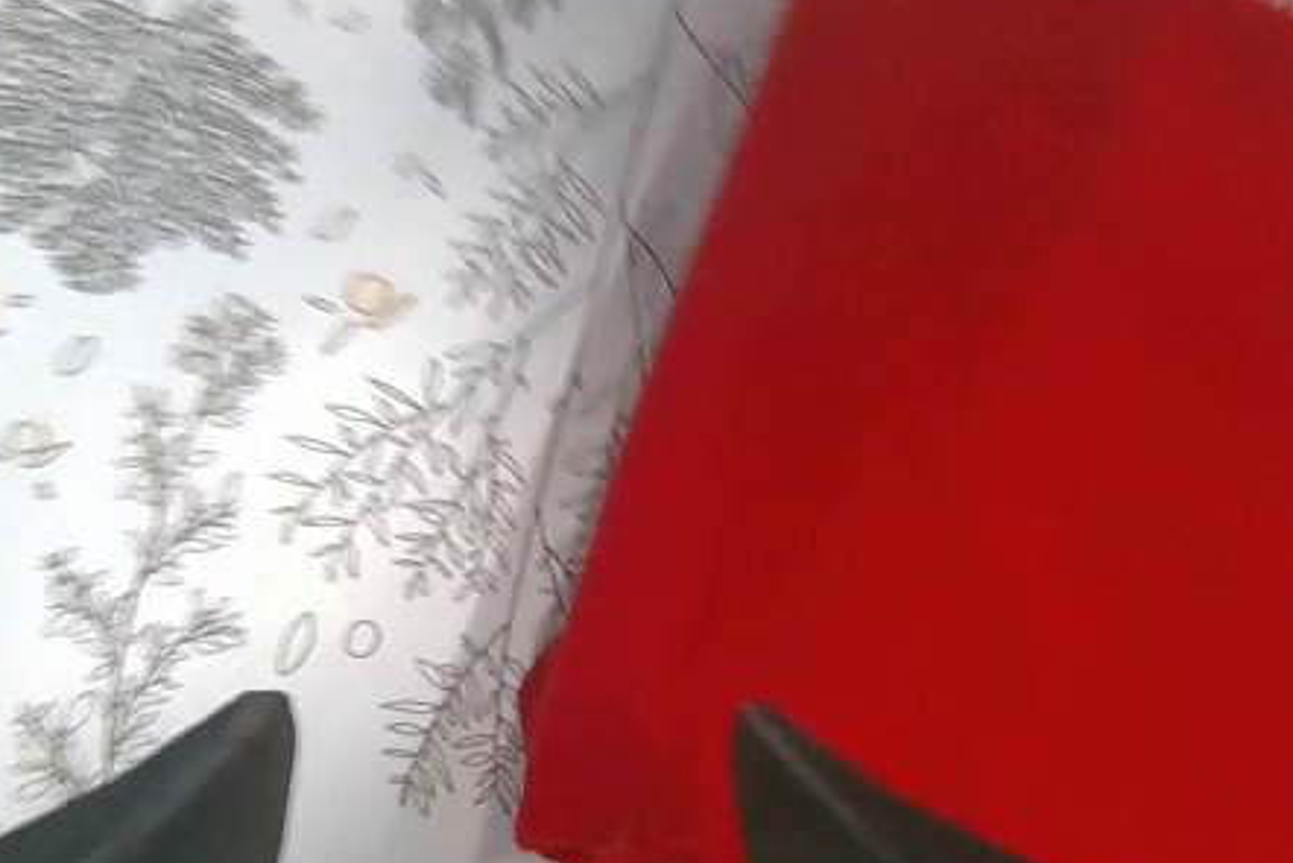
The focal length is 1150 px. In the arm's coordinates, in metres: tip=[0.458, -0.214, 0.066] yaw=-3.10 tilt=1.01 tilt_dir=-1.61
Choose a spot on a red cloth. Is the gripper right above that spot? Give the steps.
Red cloth: at (1045, 469)
Where the gripper would land: (466, 724)
Error right in the image ≈ 0.103 m
Error up in the image ≈ 0.047 m
Image right, in the arm's axes = (cos(yaw), sin(yaw)) = (cos(-3.10), sin(-3.10)) = (-0.999, -0.042)
Image up, in the arm's axes = (-sin(yaw), cos(yaw)) = (0.042, -0.999)
Move = error right × image right + error up × image up = 0.103 × (-0.999, -0.042) + 0.047 × (0.042, -0.999) = (-0.101, -0.051) m
Target = tip + move = (0.458, -0.214) + (-0.101, -0.051) = (0.357, -0.265) m
Distance to move = √((-0.101)² + (-0.051)²) = 0.113 m
Lined up (within 0.02 m)? 0.113 ≥ 0.02, so no
